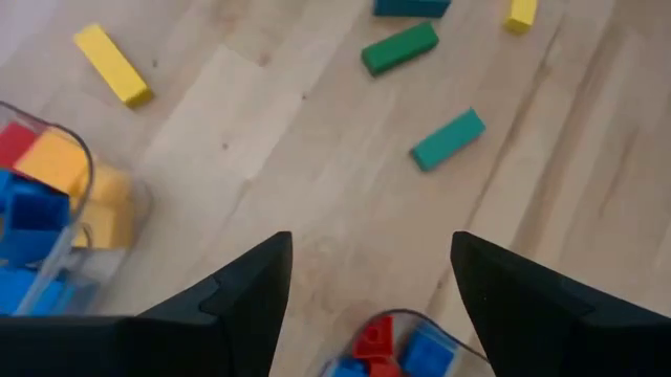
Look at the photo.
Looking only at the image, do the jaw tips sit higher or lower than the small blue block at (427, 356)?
The jaw tips are higher in the image.
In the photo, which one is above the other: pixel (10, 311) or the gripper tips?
In the photo, the gripper tips are above pixel (10, 311).
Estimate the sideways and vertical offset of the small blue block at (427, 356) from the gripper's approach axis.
It's 2.4 in right and 6.4 in down.
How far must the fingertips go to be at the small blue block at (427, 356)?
8.1 in away.
